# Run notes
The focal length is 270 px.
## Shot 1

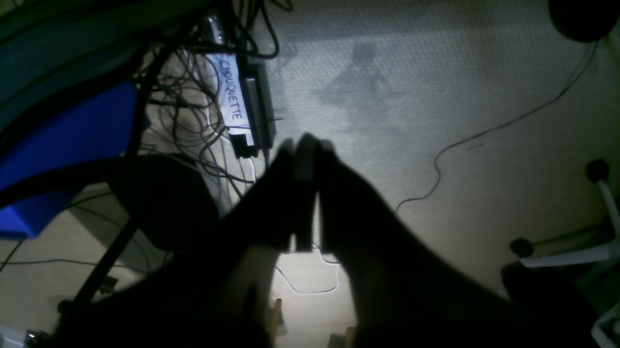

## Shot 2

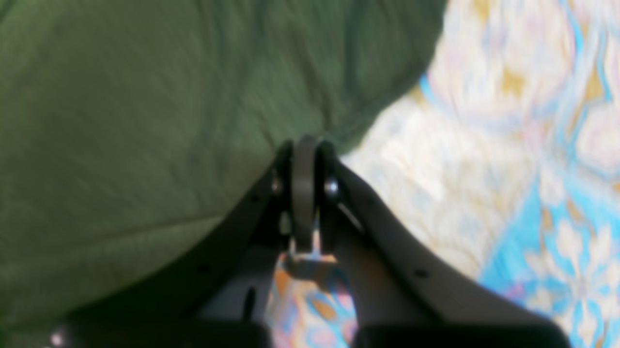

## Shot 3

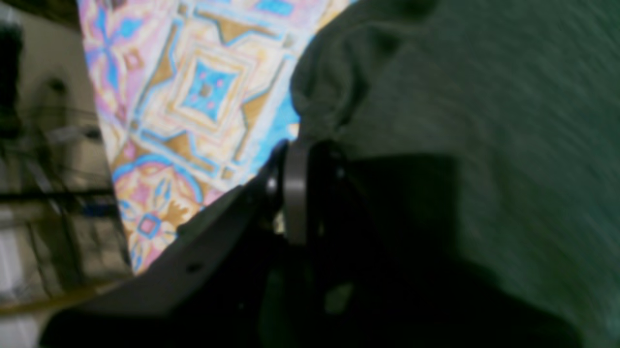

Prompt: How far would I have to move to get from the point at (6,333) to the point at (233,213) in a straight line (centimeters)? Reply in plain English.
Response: Around 168.0 cm, point to point.

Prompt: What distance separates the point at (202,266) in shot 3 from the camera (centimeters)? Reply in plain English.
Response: About 5.6 cm from the camera.

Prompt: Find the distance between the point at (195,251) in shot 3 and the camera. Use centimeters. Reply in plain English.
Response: Estimated at 6.1 cm.

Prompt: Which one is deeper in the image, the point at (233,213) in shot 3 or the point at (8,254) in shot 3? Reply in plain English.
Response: It would be the point at (8,254) in shot 3.

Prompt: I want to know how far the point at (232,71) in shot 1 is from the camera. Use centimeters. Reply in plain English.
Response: It's 58.3 cm away.

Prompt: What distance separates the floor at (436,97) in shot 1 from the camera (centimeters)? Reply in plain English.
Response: Depth: 68.3 cm.

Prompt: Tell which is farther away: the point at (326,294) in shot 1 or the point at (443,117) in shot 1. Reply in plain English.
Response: The point at (326,294) in shot 1, it's more distant.

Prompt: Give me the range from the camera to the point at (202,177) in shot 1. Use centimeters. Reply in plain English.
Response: Its depth is about 80.8 cm.

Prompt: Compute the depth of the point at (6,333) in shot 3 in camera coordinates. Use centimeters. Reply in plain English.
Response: Close to 104.5 cm.

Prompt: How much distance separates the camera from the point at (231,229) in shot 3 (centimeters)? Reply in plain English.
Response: Around 6.9 cm.

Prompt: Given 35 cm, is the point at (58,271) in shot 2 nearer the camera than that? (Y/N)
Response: Y

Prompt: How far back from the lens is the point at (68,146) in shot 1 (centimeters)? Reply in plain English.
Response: Somewhere near 15.4 cm.

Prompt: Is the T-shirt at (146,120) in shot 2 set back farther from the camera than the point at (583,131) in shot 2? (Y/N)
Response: Y

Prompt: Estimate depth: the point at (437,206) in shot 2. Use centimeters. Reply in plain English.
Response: The depth is 15.4 cm.

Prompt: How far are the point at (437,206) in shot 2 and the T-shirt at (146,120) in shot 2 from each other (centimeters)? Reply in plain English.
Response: Roughly 21.5 cm.

